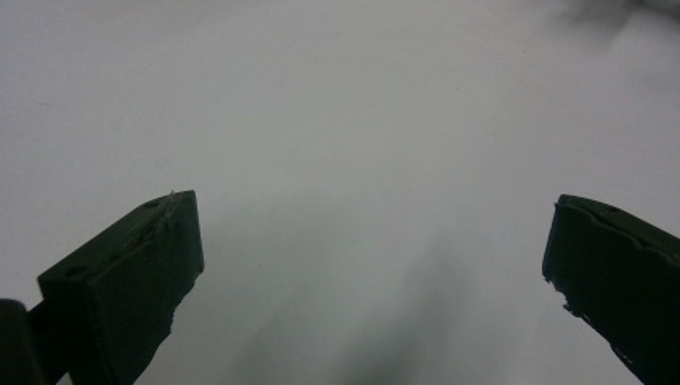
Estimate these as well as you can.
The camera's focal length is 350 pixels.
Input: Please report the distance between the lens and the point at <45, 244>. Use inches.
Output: 5.2 in.
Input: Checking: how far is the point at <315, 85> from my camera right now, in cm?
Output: 20.7 cm.
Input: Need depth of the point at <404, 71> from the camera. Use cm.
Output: 22.8 cm.
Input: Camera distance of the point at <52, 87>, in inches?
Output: 7.0 in.
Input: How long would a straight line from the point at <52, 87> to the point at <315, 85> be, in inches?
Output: 5.4 in.
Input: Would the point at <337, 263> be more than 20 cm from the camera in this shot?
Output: No.
